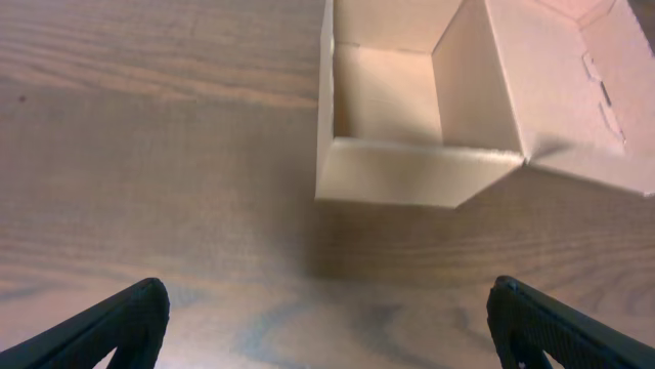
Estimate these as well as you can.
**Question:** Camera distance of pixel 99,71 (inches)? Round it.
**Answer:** 13

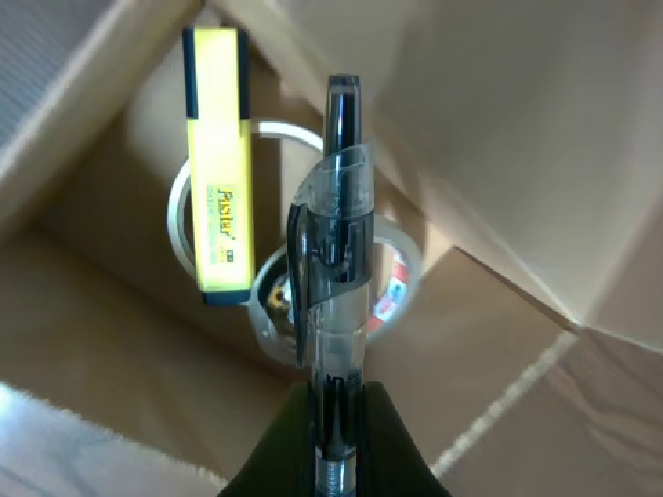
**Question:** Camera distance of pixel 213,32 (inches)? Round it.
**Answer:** 6

